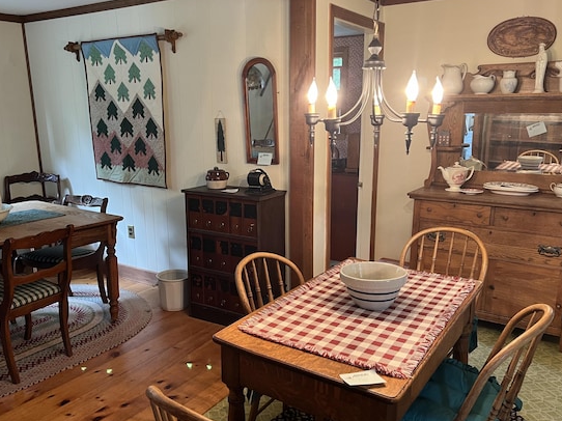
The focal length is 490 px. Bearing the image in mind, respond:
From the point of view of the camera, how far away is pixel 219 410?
94.2 inches

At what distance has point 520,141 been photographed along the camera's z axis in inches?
136

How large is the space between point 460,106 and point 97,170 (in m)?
3.06

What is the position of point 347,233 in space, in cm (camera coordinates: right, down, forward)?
(60, 21, 444)

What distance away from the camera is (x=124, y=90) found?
3.96 m

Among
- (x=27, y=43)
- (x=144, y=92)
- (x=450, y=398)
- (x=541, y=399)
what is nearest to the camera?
(x=450, y=398)

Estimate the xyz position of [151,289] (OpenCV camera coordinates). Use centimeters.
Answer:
(-109, 67, 406)

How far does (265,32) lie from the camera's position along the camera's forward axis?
3190 millimetres

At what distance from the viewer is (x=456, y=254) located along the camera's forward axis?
10.5 feet

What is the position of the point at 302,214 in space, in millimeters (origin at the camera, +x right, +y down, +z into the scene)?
(138, 25, 3200)

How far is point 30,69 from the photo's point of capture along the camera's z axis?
460cm

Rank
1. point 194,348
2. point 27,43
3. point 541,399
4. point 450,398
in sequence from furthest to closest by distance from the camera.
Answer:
point 27,43 > point 194,348 > point 541,399 > point 450,398

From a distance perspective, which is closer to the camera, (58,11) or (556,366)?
(556,366)

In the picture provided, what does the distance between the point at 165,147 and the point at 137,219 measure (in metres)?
0.75

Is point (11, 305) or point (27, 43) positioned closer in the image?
point (11, 305)

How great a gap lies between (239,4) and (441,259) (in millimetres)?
2169

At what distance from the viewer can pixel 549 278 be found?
2.97 meters

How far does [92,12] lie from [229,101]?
5.19ft

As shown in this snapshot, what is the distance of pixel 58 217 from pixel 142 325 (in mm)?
937

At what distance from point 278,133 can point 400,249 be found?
150cm

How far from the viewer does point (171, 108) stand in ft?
12.4

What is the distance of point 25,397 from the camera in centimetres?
249

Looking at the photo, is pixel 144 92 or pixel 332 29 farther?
pixel 144 92
